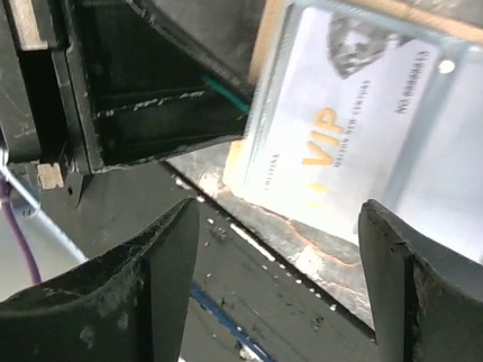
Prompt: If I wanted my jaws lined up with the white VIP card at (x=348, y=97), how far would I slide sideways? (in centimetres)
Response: right by 2.9

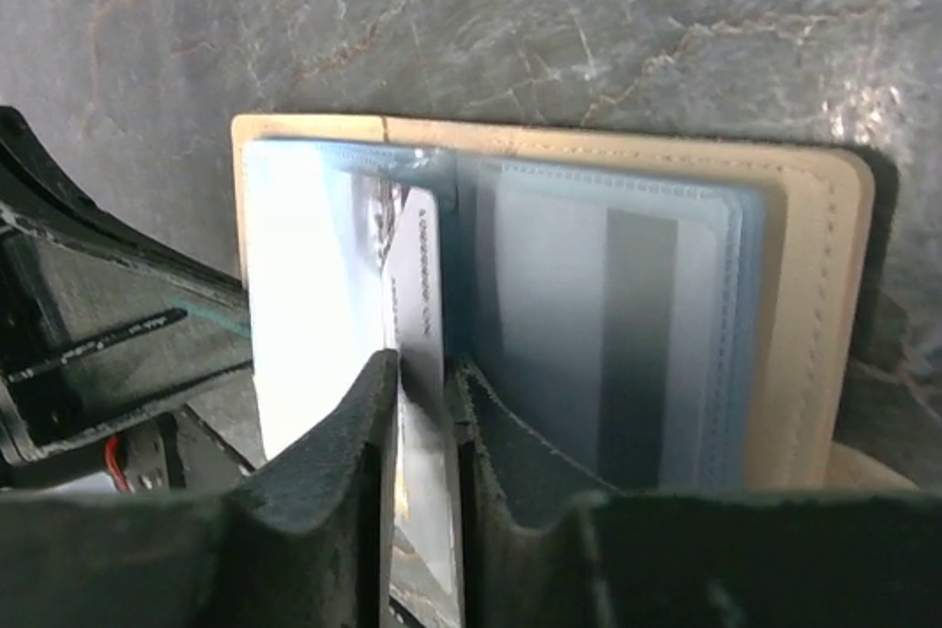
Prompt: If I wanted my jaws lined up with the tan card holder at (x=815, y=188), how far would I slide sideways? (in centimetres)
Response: right by 5.3

